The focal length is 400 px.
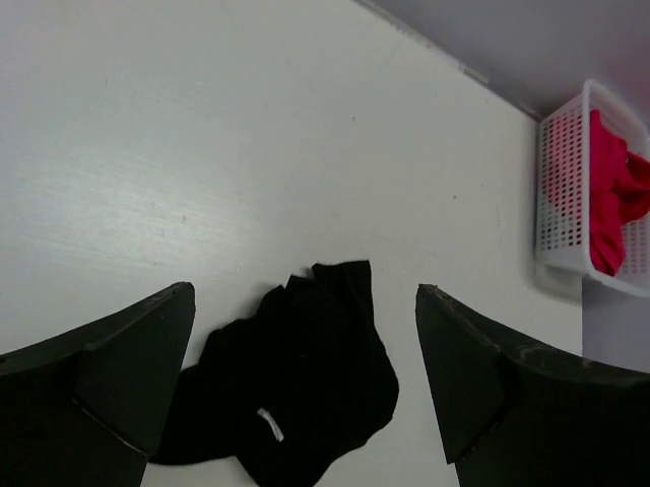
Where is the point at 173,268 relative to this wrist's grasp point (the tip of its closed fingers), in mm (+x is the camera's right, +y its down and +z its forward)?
(-134, 4, 235)

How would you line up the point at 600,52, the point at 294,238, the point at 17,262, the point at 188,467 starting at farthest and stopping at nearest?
the point at 600,52
the point at 294,238
the point at 188,467
the point at 17,262

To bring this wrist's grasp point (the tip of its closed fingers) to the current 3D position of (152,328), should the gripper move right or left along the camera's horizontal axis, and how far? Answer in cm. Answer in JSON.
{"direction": "left", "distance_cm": 4.2}

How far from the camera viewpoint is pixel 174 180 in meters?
0.393

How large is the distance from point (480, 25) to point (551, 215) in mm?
331

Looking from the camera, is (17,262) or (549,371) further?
(17,262)

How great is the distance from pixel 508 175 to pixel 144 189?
0.589m

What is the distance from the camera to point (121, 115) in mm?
373

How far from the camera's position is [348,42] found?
20.77 inches

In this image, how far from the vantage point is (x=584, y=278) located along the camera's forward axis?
816mm

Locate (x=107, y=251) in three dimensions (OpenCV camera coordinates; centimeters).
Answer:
(-18.9, 0.3, 35.6)

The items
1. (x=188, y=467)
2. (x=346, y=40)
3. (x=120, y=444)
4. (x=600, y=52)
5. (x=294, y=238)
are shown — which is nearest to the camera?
(x=120, y=444)

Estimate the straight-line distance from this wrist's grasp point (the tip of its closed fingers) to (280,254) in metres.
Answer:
0.298

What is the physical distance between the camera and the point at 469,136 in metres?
0.642

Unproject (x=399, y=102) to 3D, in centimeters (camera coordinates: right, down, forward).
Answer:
(11.7, -20.6, 56.5)

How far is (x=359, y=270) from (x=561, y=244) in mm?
385

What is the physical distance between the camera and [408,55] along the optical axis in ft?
1.922

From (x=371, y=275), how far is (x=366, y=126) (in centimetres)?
19.8

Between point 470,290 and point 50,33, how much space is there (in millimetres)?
595

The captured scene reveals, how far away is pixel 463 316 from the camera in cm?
10.7

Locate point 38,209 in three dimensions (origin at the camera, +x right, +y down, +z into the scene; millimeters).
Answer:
(-235, -32, 332)

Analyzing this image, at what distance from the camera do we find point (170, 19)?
405 millimetres

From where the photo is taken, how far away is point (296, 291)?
41.0 centimetres

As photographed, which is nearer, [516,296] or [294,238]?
[294,238]

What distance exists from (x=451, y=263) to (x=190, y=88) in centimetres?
42.0

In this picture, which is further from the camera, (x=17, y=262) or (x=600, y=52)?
(x=600, y=52)

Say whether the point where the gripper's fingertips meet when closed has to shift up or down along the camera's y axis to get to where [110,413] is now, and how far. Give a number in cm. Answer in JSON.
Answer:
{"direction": "down", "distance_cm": 2.2}
